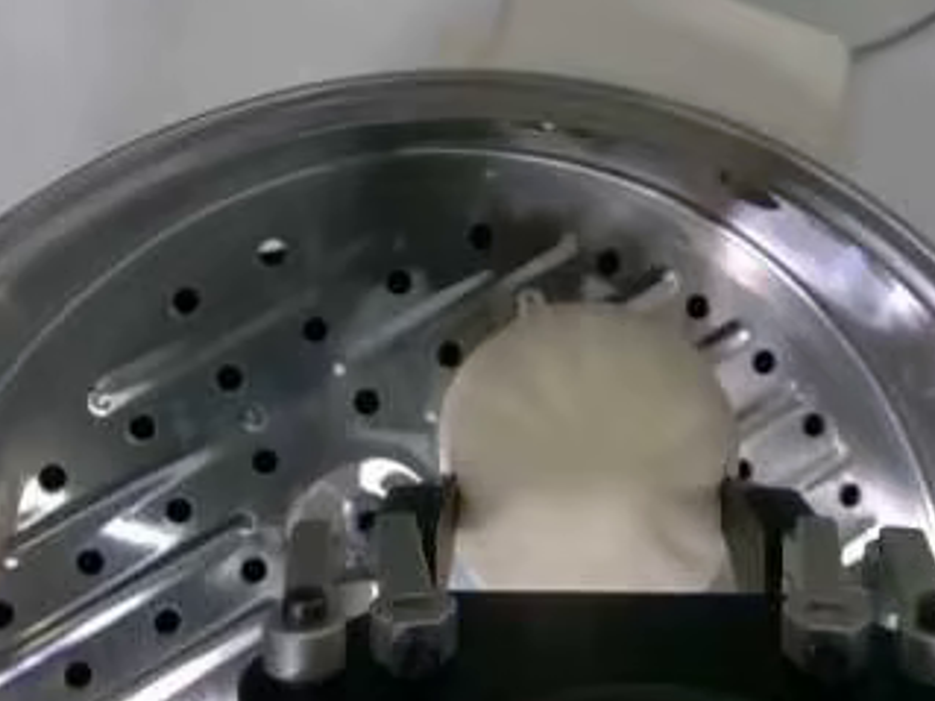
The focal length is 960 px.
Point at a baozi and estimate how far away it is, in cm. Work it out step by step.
Pixel: (581, 450)
Edge pixels: (441, 442), (737, 442)
Span in the image = 737 - 441 = 296 px
Actual span ≈ 7.2 cm
Depth = focal length · actual span / span in the image = 960 · 7.2 / 296 = 23.4 cm
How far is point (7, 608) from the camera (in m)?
0.240
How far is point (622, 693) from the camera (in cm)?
13.8
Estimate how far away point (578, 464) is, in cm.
22.9
